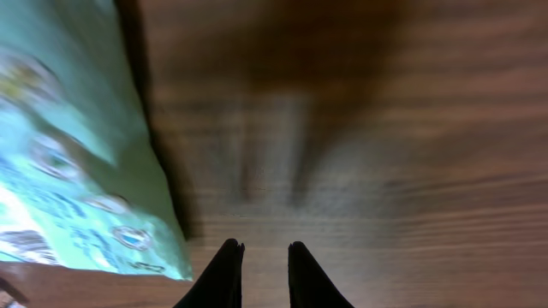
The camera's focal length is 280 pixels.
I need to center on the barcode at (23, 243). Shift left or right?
Left
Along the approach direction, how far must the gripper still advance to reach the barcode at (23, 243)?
Approximately 0.6 centimetres
